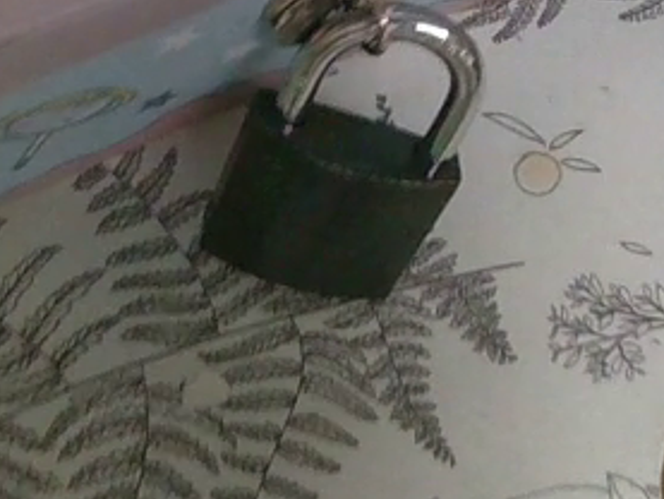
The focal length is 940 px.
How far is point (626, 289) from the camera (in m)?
0.161
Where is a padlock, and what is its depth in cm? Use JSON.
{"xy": [327, 205], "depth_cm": 13.4}
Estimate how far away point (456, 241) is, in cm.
15.9
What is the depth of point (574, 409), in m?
0.154
